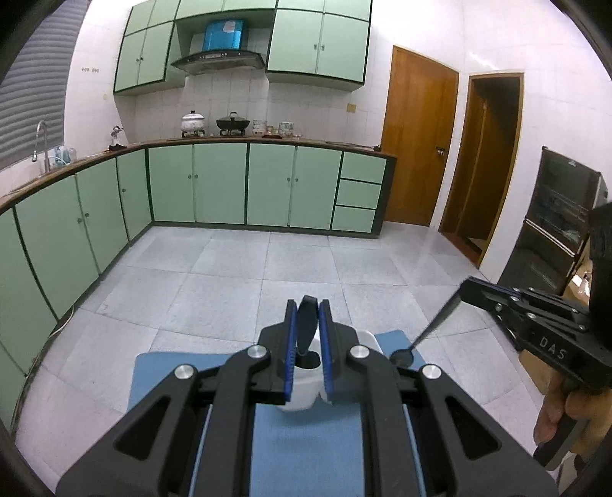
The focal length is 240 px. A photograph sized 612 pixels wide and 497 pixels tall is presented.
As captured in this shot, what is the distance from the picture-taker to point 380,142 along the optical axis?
7.202ft

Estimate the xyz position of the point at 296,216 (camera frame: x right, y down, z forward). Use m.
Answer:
(-0.094, -0.290, 1.982)

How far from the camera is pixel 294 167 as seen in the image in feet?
5.794

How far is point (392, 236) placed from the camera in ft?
7.403

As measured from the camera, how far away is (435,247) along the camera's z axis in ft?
7.132

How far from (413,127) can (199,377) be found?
2.737m

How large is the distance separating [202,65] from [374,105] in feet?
5.594

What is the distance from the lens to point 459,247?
88.11 inches

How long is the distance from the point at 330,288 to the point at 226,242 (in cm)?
91.2

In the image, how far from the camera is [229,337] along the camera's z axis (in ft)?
3.339

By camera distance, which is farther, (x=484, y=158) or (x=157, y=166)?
(x=484, y=158)

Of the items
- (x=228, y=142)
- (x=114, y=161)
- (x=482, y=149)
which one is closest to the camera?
(x=114, y=161)

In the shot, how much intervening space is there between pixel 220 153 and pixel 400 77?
1973 millimetres

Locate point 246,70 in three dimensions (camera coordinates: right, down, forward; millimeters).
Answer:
(-601, -1758, 1737)

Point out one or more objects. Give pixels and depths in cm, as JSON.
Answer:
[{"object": "grey tiled floor", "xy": [268, 275], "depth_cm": 148.2}, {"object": "black spoon", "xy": [306, 329], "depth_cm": 12.8}, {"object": "mat", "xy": [306, 440], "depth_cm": 27.0}, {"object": "white utensil holder", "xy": [302, 398], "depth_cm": 29.0}, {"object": "brown door", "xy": [417, 145], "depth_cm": 221.7}]

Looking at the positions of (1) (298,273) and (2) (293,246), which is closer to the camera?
(1) (298,273)

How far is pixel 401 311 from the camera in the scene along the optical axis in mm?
1301

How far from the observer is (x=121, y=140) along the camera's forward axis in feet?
5.250
